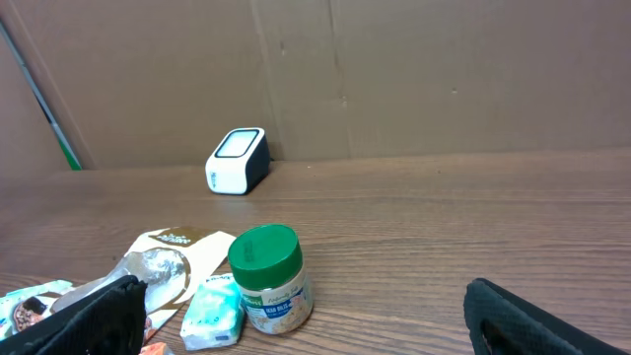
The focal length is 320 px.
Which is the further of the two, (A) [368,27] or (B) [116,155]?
(B) [116,155]

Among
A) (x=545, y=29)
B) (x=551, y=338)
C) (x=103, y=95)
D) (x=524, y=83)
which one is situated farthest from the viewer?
(x=103, y=95)

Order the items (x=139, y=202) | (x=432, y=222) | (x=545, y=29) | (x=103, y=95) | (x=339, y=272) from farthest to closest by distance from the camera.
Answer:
1. (x=103, y=95)
2. (x=139, y=202)
3. (x=545, y=29)
4. (x=432, y=222)
5. (x=339, y=272)

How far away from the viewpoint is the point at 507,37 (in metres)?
0.482

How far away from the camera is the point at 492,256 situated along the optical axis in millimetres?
344

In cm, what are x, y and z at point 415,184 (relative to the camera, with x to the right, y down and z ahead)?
(16.4, 1.4, 51.0)

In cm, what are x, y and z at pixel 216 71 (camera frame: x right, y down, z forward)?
(-19.9, -21.6, 65.9)

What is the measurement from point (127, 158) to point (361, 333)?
0.820 m

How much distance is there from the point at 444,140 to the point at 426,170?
0.256 feet

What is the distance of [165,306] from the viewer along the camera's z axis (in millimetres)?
349

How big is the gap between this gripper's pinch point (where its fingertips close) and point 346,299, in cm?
25.2

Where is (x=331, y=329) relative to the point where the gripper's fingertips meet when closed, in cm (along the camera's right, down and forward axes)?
(1.8, 10.9, 20.3)

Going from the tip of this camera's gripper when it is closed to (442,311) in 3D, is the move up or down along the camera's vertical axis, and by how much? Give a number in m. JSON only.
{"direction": "down", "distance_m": 0.090}

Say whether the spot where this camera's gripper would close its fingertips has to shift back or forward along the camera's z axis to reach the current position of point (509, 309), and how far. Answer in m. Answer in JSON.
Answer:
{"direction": "back", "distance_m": 0.020}

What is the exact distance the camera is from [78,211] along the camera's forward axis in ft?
2.120

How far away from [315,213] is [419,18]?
0.350 meters

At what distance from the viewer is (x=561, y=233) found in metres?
0.356

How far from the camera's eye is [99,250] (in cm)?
49.6

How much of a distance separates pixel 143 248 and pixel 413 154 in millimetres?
476

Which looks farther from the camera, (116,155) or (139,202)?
(116,155)

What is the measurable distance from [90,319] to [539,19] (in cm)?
60.4

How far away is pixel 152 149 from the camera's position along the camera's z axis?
821 millimetres

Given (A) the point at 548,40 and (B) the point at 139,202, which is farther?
(B) the point at 139,202

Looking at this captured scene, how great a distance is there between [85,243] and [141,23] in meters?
0.451

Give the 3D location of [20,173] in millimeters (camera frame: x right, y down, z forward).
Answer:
(-813, -9, 881)

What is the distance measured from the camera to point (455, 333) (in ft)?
0.893

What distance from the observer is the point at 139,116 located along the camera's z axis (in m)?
0.784
